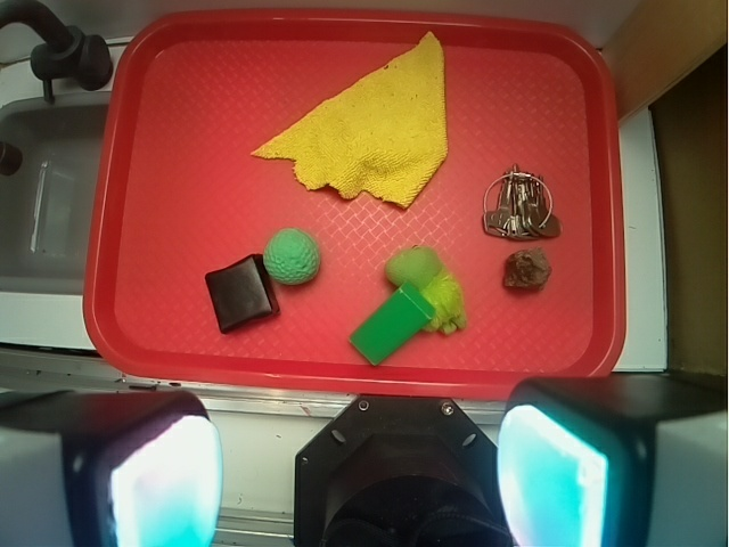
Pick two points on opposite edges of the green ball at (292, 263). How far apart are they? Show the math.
True size ≈ 4.3 cm
Opposite edges: (292, 228), (292, 285)
Size in the image = 285 - 228 = 57 px
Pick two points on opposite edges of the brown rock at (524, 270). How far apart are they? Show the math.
True size ≈ 3.4 cm
Opposite edges: (505, 270), (550, 270)
Size in the image = 550 - 505 = 45 px
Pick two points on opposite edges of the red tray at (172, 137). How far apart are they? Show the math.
True size ≈ 42.7 cm
Opposite edges: (97, 190), (620, 214)
Size in the image = √((620 - 97)² + (214 - 190)²) = 524 px
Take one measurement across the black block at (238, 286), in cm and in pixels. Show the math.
True size ≈ 4.5 cm
Opposite edges: (231, 265), (250, 320)
Size in the image = √((250 - 231)² + (320 - 265)²) = 58 px
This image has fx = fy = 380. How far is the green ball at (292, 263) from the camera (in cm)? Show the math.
Depth = focal length · true size / size in the image = 380 · 4.3 / 57 = 28.7 cm
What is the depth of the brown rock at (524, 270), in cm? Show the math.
Depth = focal length · true size / size in the image = 380 · 3.4 / 45 = 28.7 cm
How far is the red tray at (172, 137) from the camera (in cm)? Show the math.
Depth = focal length · true size / size in the image = 380 · 42.7 / 524 = 31.0 cm
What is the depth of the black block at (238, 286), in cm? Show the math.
Depth = focal length · true size / size in the image = 380 · 4.5 / 58 = 29.5 cm
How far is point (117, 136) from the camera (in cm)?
31.0
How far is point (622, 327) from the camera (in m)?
0.278
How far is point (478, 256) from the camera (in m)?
0.301
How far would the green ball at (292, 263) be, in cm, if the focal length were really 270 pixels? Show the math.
Depth = focal length · true size / size in the image = 270 · 4.3 / 57 = 20.4 cm
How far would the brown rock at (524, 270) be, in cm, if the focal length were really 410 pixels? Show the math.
Depth = focal length · true size / size in the image = 410 · 3.4 / 45 = 31.0 cm
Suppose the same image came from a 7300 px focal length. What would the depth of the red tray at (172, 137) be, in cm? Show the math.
Depth = focal length · true size / size in the image = 7300 · 42.7 / 524 = 594.9 cm
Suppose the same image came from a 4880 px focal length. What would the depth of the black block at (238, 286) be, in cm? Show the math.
Depth = focal length · true size / size in the image = 4880 · 4.5 / 58 = 378.6 cm
